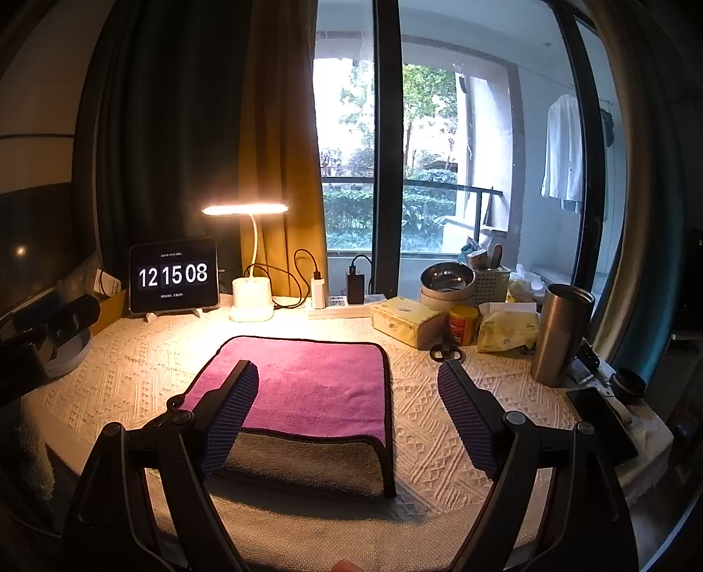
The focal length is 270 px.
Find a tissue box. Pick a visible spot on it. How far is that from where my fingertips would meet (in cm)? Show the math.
Where the fingertips would meet: pixel (350, 362), depth: about 12.9 cm
Tissue box: pixel (406, 320), depth: about 47.9 cm
Forward = object depth - fingertip depth = 47.9 - 12.9 = 35.0 cm
Right of the fingertips: about 10.3 cm
Down from the fingertips: about 2.3 cm
Distance = sqrt(forward^2 + right^2 + down^2) = sqrt(35.0^2 + 10.3^2 + 2.3^2) = 36.6 cm
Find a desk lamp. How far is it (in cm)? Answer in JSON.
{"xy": [252, 304], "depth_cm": 60.5}
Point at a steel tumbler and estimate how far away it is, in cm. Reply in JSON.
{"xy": [567, 308], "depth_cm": 29.2}
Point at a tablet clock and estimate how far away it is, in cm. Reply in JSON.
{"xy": [174, 275], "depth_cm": 57.3}
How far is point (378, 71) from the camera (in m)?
0.570
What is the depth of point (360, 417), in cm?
31.6
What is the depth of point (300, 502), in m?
0.199
